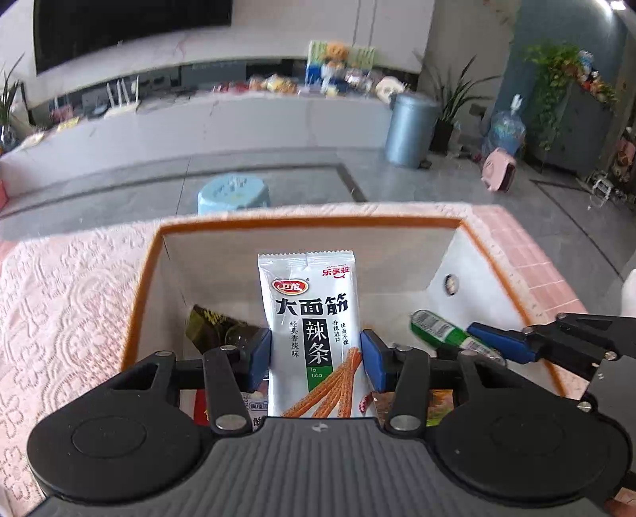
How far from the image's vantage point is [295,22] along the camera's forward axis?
1.209 m

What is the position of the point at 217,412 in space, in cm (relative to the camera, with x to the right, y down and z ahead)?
(-2.5, 3.6, 6.4)

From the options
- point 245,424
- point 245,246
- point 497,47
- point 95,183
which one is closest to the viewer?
point 245,424

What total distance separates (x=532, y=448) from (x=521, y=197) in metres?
2.041

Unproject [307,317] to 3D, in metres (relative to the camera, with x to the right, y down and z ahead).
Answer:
(-0.006, 0.027, 0.154)

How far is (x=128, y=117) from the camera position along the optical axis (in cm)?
112.8

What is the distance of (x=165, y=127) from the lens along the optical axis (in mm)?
1242

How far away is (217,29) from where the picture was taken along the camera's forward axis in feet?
3.698

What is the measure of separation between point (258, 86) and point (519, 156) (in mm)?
2247

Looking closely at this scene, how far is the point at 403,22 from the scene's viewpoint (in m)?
1.292

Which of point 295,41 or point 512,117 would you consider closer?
point 295,41

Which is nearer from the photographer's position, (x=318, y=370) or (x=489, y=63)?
(x=318, y=370)

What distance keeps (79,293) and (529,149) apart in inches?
118.31

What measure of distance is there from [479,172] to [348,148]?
88.6 centimetres

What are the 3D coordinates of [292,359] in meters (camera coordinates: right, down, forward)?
(-0.013, 0.046, 0.143)

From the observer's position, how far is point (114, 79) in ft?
3.686

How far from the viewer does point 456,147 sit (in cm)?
182.4

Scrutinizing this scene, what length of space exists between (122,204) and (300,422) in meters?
1.392

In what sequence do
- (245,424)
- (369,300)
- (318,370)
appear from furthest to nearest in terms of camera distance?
(369,300)
(318,370)
(245,424)

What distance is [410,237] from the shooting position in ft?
0.937

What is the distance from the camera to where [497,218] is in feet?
1.671

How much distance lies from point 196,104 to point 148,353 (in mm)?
1438

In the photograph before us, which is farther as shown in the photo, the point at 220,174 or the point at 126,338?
the point at 220,174
